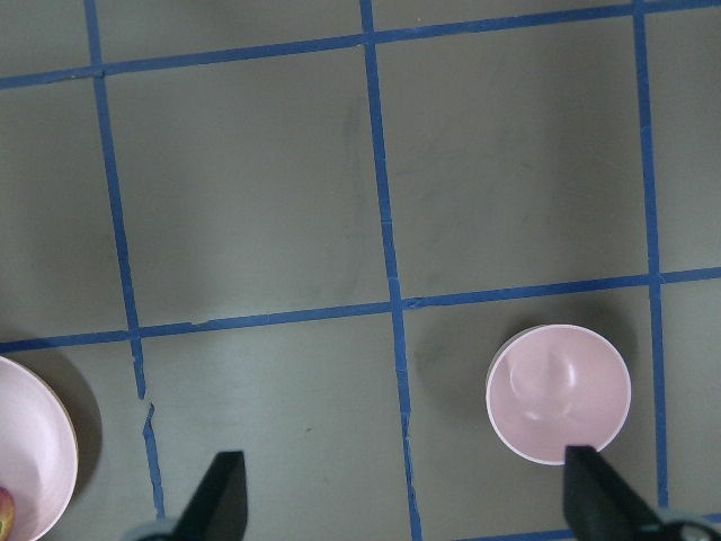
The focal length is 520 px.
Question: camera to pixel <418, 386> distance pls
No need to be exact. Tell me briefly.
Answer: It's roughly 49cm from the lens.

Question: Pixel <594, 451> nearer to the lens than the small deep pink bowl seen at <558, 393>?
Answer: yes

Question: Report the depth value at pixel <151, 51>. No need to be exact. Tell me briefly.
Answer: Its depth is about 46cm.

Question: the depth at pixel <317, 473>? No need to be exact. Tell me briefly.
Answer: I'd say 50cm.

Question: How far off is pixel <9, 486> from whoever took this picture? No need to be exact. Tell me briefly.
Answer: Pixel <9, 486> sits about 50cm away.

